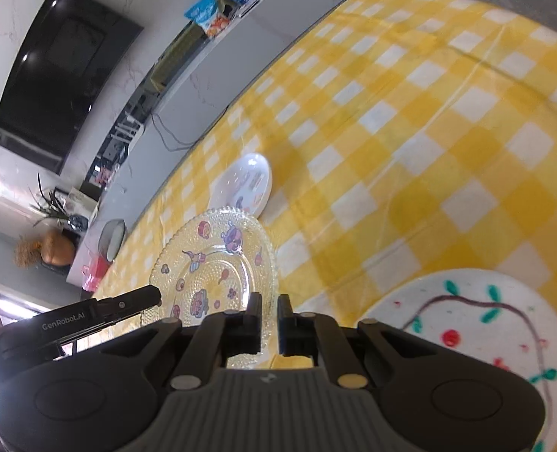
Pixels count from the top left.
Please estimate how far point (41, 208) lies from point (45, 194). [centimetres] 11.2
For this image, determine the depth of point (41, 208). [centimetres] 166.1
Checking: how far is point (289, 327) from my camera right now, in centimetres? 9.6
